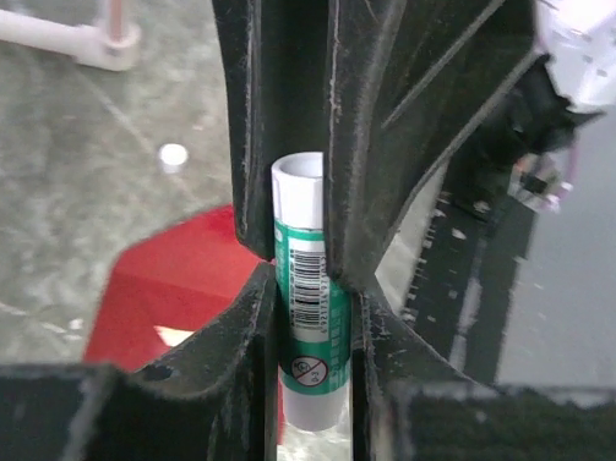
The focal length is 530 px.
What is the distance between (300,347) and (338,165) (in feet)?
0.12

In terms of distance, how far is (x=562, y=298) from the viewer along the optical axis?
584 millimetres

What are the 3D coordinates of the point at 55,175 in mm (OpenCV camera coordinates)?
(-208, -46, 450)

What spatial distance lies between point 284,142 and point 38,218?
376 mm

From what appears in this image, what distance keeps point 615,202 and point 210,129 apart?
1.710 ft

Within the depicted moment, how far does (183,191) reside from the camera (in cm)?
48.1

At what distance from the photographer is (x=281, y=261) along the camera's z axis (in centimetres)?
12.2

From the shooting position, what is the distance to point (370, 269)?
117 millimetres

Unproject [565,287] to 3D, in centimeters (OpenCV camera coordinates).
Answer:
(29.6, 6.6, 58.9)

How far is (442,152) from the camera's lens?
0.12 meters

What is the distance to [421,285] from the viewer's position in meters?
0.53

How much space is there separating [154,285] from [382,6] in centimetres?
39.2

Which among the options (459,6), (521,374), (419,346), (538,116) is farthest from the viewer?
(521,374)

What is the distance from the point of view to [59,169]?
452mm

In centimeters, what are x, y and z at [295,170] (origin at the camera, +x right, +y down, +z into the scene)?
(-0.3, -1.4, 12.0)

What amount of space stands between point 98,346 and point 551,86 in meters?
0.45

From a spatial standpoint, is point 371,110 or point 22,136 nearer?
point 371,110

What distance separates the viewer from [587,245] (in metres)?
0.62

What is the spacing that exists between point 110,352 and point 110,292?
0.05 meters

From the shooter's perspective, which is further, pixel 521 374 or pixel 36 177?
pixel 521 374

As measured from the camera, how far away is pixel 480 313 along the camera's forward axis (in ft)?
1.77

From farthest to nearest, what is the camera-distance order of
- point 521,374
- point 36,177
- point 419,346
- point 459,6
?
1. point 521,374
2. point 36,177
3. point 459,6
4. point 419,346
